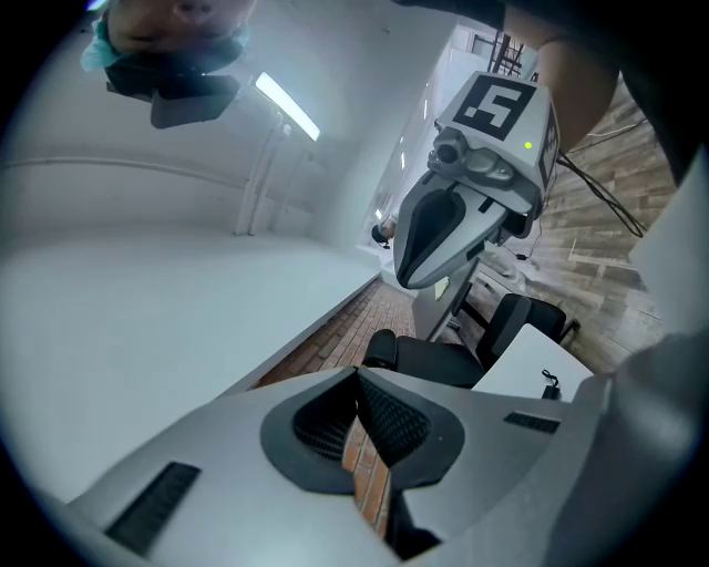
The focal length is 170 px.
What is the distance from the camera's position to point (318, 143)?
214.6 cm

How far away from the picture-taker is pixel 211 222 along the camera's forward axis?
1350mm

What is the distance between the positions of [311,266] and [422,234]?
56.88 inches

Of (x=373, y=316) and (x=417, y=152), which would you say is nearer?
(x=373, y=316)

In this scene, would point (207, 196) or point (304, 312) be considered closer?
point (304, 312)

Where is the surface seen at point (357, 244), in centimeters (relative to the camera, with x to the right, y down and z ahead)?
(6.1, -72.7, 289.4)

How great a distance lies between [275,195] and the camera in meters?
1.973

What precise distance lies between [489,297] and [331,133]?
342.2cm

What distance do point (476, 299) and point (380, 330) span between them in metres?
1.688

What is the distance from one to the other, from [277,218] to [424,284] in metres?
2.532

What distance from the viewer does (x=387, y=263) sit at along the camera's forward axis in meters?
3.020

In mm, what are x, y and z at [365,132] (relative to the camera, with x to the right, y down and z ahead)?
(197, -2702, 2339)

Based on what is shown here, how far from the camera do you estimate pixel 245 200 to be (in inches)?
55.44

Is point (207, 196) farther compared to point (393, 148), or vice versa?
point (393, 148)

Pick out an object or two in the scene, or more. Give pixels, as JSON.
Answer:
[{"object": "white desk", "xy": [526, 354]}]

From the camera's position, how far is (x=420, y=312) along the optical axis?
5.248 ft

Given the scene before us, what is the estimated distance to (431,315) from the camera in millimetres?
1277

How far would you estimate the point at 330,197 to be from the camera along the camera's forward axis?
9.111 ft
